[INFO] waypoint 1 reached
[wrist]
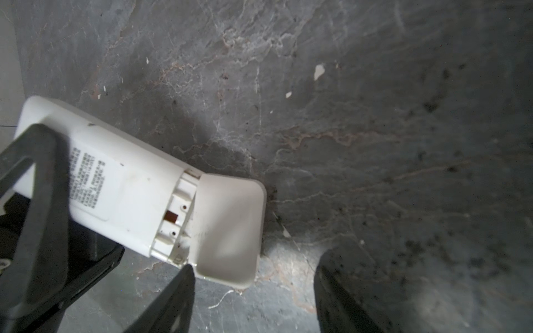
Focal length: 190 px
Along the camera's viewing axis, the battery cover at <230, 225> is 9.6 centimetres out.
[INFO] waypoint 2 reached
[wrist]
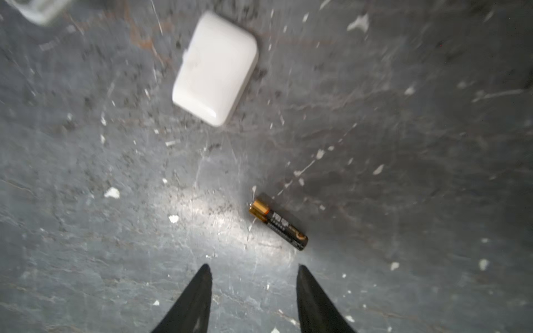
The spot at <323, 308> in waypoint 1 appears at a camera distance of 8.1 centimetres.
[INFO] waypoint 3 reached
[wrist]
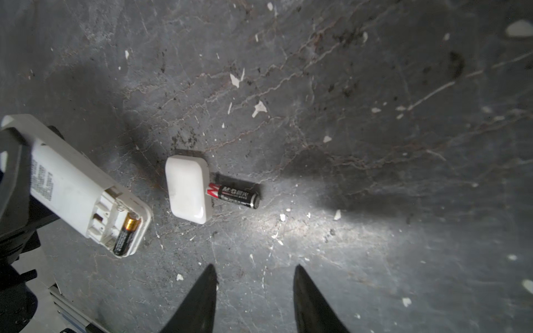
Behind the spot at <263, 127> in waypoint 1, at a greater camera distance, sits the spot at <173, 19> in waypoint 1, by 2.5 centimetres.
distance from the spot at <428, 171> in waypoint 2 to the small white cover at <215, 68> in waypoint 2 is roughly 14.1 centimetres
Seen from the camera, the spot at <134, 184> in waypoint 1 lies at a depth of 9.9 centimetres.
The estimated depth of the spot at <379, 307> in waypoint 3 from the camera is 11.9 centimetres.
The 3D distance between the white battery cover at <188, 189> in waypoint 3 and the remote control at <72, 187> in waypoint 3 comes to 8.1 centimetres.
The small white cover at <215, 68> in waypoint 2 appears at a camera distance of 11.0 centimetres.
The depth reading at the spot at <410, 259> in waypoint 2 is 12.1 centimetres.
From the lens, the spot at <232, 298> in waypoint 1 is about 12.8 centimetres away.
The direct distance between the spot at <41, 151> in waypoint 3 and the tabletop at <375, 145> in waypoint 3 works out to 22.4 centimetres.
